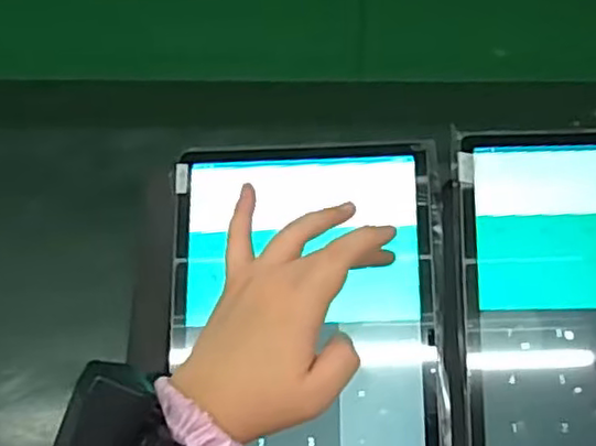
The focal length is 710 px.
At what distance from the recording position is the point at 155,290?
0.468 meters

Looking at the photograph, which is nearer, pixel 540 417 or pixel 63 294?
pixel 540 417

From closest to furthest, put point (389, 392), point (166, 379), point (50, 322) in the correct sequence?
point (166, 379) → point (389, 392) → point (50, 322)

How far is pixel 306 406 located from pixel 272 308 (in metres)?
0.053

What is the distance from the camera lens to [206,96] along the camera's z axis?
0.535 m

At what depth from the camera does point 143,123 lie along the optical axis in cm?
53.1

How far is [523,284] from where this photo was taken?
1.449 feet

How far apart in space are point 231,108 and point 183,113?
0.115ft

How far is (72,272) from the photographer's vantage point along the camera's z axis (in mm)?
521

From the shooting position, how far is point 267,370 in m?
0.355

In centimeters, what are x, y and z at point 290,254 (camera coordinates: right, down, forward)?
(-0.4, 1.8, 40.1)

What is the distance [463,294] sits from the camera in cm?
44.2

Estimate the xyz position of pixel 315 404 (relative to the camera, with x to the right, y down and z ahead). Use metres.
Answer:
(0.009, 0.094, 0.363)

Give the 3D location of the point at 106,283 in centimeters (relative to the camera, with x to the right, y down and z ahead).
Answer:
(-13.3, 4.3, 51.6)

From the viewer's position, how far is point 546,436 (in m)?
0.412

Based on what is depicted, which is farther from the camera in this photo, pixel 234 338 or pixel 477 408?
pixel 477 408

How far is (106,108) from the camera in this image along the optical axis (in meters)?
0.530

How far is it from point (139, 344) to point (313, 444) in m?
0.126

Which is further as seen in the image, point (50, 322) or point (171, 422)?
point (50, 322)

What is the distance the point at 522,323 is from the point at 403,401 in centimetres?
8.9

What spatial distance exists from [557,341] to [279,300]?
7.23 inches

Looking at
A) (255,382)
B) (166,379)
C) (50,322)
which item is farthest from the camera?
(50,322)

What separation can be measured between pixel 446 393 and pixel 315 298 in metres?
0.128
